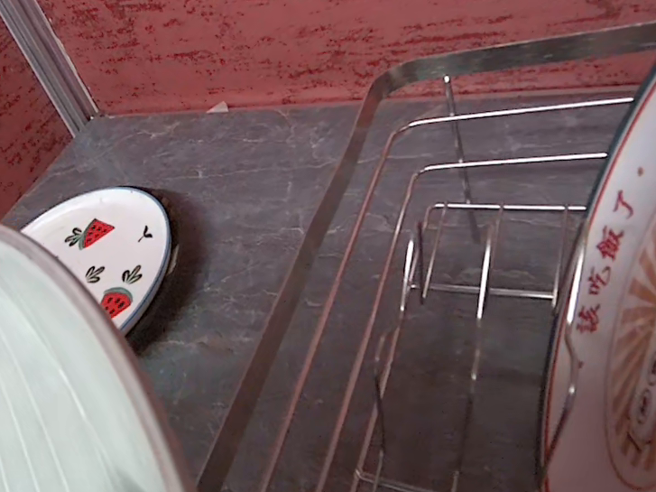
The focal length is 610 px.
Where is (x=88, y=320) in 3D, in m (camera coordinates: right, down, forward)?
(-0.043, 0.013, 0.104)

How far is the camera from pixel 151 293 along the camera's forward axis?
42.5 cm

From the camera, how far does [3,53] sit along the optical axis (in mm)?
661

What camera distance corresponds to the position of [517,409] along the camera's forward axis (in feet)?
1.115

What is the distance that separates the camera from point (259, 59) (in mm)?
607

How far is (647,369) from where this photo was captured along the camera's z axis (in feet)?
0.820

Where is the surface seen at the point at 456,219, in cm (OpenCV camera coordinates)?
(7.6, -1.8, 43.9)

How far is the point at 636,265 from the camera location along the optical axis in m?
0.290

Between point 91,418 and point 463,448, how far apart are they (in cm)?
25.3

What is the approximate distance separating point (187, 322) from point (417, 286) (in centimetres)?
15.8

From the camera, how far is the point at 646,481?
22.5 centimetres

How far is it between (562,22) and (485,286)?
0.696 feet

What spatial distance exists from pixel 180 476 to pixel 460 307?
31.8cm

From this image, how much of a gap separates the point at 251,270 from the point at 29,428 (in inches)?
13.38

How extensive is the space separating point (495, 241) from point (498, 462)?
0.438 feet

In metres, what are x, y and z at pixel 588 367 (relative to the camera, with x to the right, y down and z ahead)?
(0.102, 0.047, 0.307)

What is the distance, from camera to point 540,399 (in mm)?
323

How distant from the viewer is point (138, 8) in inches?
24.16
